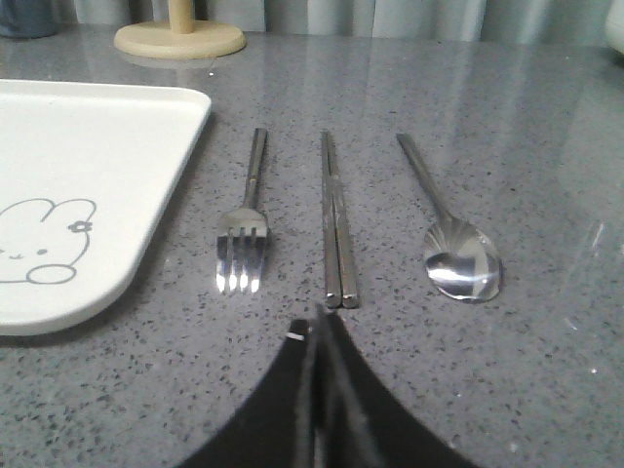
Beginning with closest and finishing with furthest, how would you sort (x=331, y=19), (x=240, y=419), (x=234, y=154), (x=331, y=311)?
(x=240, y=419)
(x=331, y=311)
(x=234, y=154)
(x=331, y=19)

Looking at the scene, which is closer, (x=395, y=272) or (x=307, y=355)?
(x=307, y=355)

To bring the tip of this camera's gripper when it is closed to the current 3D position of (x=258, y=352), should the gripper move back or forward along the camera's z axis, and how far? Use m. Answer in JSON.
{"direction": "forward", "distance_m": 0.067}

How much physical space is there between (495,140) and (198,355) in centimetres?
28.2

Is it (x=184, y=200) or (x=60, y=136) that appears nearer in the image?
(x=184, y=200)

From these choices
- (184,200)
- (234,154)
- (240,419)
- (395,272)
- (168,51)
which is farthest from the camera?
(168,51)

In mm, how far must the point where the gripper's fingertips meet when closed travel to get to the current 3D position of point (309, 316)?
85

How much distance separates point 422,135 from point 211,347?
0.820 feet

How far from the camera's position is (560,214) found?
27.7cm

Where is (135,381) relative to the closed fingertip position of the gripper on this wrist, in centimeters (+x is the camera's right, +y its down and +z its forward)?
(-6.4, 2.4, 5.4)

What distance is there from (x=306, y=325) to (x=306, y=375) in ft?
0.08

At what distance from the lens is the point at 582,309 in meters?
0.21

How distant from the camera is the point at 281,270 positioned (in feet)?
0.74

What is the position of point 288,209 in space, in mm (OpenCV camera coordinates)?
(-12, -8, 272)

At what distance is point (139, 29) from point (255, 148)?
13.35 inches

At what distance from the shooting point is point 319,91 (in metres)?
0.45

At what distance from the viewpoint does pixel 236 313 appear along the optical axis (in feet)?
0.66

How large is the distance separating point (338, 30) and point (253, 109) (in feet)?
1.03

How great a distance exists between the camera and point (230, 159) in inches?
12.59

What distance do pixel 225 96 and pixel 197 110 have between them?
5.3 centimetres

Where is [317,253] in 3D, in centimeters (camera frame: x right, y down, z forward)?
(0.4, 1.5, 23.7)

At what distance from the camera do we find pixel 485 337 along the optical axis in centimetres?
19.5

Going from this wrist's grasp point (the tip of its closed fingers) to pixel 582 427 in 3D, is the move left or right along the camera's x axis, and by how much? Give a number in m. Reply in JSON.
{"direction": "right", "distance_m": 0.089}

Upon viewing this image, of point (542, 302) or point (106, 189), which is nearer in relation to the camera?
point (542, 302)

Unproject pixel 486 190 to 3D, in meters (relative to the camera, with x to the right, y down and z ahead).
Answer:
(0.110, -0.020, 0.298)

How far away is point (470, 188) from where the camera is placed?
30.0cm

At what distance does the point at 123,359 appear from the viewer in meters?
0.18
